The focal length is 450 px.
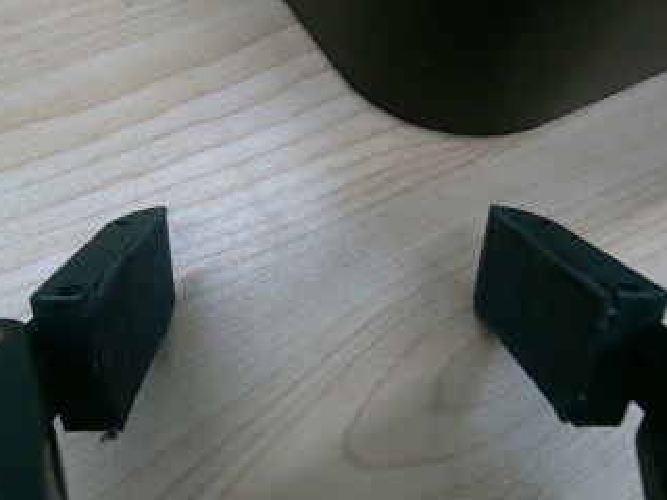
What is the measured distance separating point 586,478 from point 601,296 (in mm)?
49

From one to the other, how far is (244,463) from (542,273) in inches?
2.57

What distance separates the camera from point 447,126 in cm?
12.3

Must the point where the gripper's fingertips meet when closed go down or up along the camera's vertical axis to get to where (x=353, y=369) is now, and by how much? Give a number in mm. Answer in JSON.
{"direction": "down", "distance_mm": 30}

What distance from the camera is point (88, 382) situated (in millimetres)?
64

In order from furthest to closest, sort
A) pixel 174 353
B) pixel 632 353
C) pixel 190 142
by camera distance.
pixel 190 142 → pixel 174 353 → pixel 632 353

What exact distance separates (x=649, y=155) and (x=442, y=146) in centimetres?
5.6

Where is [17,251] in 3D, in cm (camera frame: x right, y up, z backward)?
(-7.6, 0.0, -10.2)

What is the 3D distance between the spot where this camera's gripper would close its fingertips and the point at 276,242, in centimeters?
1.0

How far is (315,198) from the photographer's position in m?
0.115

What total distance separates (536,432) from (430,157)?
0.070m

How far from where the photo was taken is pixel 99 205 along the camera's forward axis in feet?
0.358

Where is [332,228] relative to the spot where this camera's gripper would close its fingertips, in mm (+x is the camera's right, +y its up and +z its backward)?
(4, 1, -4)

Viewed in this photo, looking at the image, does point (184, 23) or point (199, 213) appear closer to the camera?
point (199, 213)

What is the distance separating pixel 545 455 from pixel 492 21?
88 mm

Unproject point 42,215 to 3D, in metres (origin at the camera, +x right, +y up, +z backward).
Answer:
(-0.073, 0.009, -0.107)

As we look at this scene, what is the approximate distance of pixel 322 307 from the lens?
103mm

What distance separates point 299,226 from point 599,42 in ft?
0.256

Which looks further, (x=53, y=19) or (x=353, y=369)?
(x=53, y=19)

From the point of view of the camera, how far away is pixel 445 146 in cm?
12.5

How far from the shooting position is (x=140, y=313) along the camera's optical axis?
0.076 metres

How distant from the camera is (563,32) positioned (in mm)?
97

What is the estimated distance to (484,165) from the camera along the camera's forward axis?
0.123m

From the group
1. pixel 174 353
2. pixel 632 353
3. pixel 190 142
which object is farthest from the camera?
pixel 190 142

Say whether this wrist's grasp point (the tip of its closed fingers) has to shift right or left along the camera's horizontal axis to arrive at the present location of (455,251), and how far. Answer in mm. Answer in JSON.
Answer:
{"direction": "right", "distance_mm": 33}

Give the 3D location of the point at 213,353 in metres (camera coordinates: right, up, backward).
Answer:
(-0.026, -0.022, -0.097)

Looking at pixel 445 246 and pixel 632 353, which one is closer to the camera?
pixel 632 353
